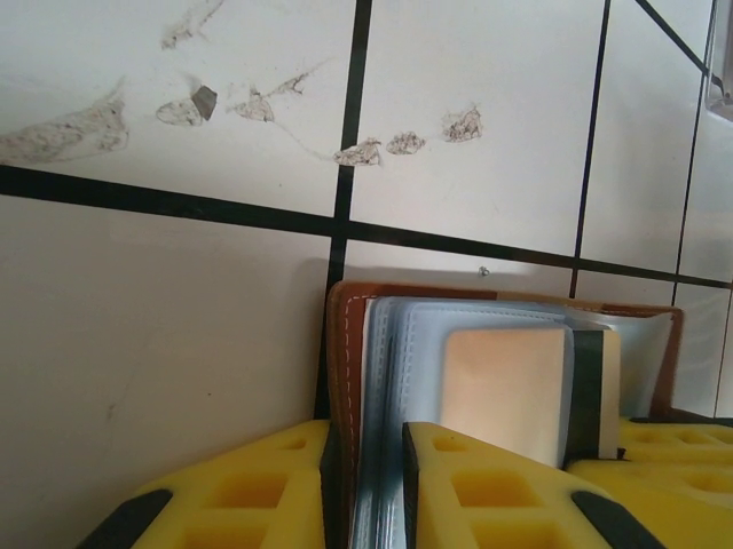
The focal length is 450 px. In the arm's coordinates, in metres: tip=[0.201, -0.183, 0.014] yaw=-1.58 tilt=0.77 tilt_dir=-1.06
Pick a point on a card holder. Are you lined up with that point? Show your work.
Card holder: at (345, 356)
Going straight down, the gripper lands at: (370, 441)
Gap right in the image ≈ -0.004 m
Gap up in the image ≈ 0.019 m
Image right, in the arm's axes = (cos(yaw), sin(yaw)) = (cos(-1.58), sin(-1.58)) = (-0.009, -1.000)
Image up, in the arm's axes = (-sin(yaw), cos(yaw)) = (1.000, -0.009)
Move = gap right × image right + gap up × image up = -0.004 × (-0.009, -1.000) + 0.019 × (1.000, -0.009) = (0.019, 0.004) m
Goal = tip + move = (0.201, -0.183) + (0.019, 0.004) = (0.220, -0.179) m
Length of the move = √(0.019² + 0.004²) = 0.019 m
Lined up (within 0.02 m)? 0.019 < 0.02, so yes
